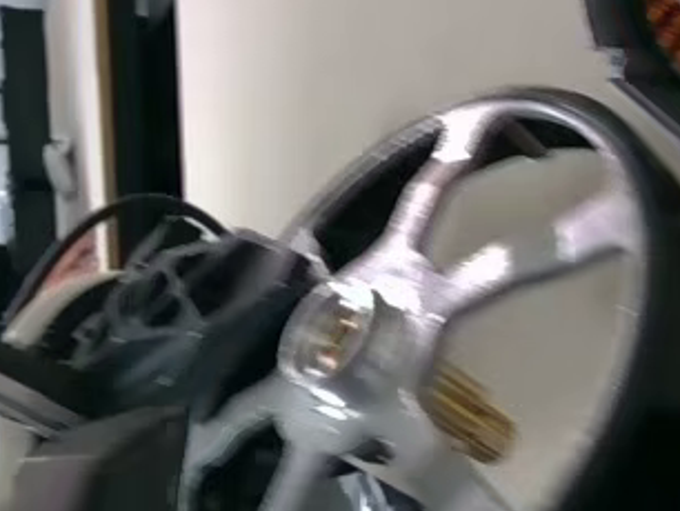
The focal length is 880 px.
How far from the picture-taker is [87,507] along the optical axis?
0.258 ft

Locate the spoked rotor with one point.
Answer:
(450, 401)

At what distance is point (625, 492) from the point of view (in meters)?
0.100

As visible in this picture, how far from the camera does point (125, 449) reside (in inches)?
3.49

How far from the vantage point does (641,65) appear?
0.164 meters
